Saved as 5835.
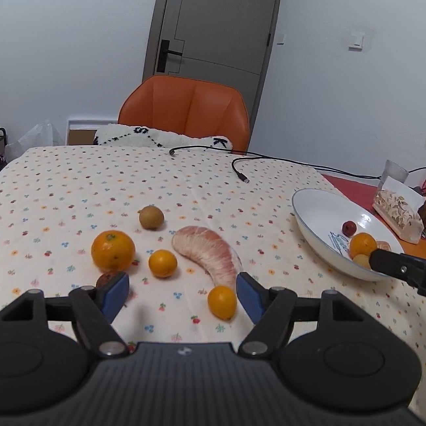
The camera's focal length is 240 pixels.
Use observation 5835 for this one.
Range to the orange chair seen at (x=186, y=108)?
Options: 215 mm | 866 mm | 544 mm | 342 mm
866 mm
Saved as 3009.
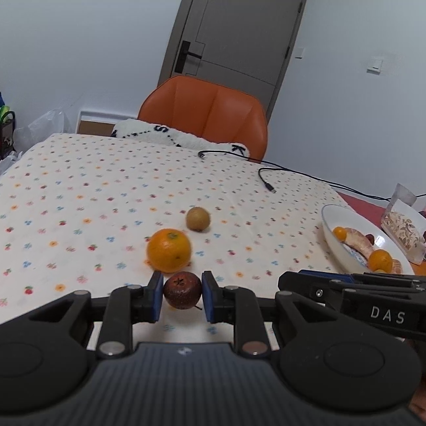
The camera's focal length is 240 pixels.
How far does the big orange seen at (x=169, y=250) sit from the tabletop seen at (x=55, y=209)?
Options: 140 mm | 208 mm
140 mm
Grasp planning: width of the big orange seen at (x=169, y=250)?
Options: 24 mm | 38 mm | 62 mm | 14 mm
38 mm
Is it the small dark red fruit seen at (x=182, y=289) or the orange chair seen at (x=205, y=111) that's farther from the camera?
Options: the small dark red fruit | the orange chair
the orange chair
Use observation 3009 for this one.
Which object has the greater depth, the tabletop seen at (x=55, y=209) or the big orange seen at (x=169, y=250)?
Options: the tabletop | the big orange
the tabletop
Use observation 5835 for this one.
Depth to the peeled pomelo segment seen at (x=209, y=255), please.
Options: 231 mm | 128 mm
231 mm
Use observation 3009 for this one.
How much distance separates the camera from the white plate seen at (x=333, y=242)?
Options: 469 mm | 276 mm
276 mm
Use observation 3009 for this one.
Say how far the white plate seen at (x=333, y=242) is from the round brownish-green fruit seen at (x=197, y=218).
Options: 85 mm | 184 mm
184 mm
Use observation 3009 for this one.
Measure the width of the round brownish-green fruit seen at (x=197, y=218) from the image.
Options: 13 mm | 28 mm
28 mm
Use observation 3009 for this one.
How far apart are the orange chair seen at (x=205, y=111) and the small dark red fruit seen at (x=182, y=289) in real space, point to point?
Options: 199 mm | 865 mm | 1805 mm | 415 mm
865 mm
